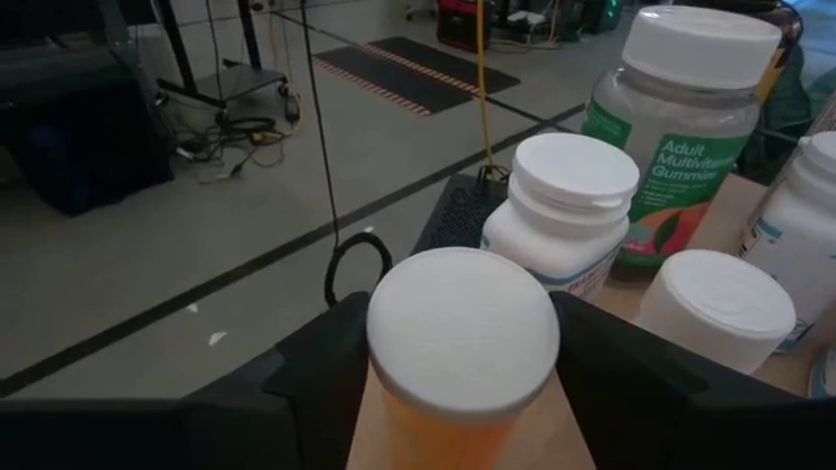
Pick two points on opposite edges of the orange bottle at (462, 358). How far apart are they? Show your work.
Physical span ≈ 3.9 cm
Edge pixels: (371, 358), (555, 358)
Span in the image = 555 - 371 = 184 px
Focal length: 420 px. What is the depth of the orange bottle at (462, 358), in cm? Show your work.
Distance from the camera = focal length × physical span / span in the image = 420 × 3.9 / 184 = 8.9 cm
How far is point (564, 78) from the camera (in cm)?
308.9
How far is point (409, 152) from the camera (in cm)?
226.9
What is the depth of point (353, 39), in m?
3.75
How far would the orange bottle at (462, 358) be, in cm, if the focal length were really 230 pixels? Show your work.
Distance from the camera = focal length × physical span / span in the image = 230 × 3.9 / 184 = 4.9 cm
